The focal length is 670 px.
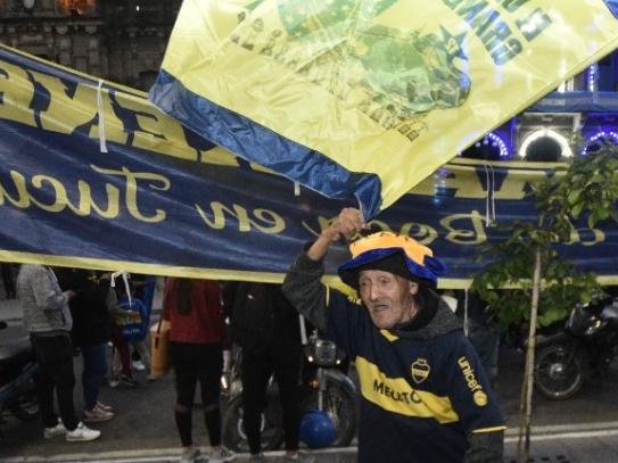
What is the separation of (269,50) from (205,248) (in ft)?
4.97

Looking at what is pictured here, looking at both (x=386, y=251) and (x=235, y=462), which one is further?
(x=235, y=462)

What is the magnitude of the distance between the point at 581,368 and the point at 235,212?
5.20 meters

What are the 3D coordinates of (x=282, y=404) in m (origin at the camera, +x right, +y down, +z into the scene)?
(-0.21, 1.46, 5.59)

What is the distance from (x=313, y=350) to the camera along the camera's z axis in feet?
20.2

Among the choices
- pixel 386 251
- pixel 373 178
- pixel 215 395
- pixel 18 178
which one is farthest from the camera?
pixel 215 395

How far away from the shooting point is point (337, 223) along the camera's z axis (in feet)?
9.86

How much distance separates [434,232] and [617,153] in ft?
4.48

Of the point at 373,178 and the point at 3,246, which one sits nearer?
the point at 373,178

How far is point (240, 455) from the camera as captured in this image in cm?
603

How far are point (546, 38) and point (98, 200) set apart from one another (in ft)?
9.30

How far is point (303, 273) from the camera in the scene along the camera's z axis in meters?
3.13

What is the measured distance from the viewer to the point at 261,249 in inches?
178

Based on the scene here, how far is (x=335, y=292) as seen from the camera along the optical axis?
10.4 ft

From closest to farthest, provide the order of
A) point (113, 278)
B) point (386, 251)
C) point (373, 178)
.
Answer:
point (386, 251)
point (373, 178)
point (113, 278)

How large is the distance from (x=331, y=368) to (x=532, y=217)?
2654mm

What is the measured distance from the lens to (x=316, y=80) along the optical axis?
3.41 metres

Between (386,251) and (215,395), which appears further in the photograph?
(215,395)

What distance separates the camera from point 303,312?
3.15 meters

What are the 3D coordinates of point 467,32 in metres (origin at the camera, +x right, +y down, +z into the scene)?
(0.78, -0.97, 3.30)

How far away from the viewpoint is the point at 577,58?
3.16 metres

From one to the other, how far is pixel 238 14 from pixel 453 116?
1178 millimetres

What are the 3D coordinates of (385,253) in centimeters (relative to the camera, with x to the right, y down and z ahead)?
(31, 9, 265)
